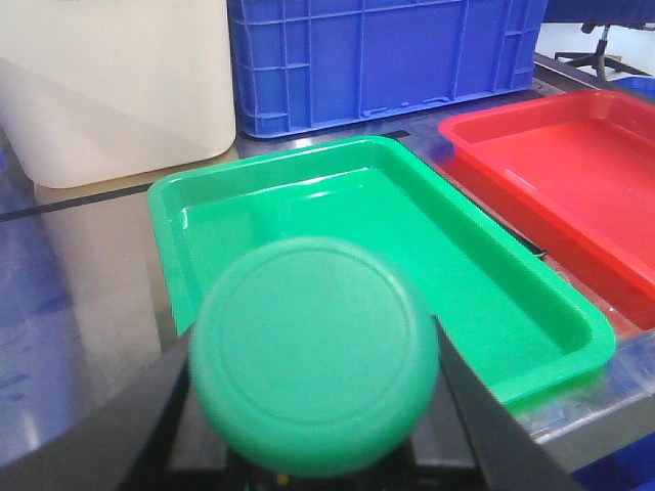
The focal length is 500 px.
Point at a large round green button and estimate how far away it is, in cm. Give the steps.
Location: (314, 340)
Endpoints: (203, 303), (422, 412)
Size in the image = sqrt((422 - 203)^2 + (412 - 303)^2) = 245 px
Physical size: about 3.9 cm
Depth = focal length * physical size / size in the image = 500 * 3.9 / 245 = 8.0 cm
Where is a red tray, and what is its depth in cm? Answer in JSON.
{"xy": [560, 164], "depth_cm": 55.2}
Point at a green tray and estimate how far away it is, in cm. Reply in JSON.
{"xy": [526, 331], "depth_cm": 35.9}
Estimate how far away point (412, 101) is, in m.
0.661
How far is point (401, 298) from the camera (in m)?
0.083
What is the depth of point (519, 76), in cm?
70.0
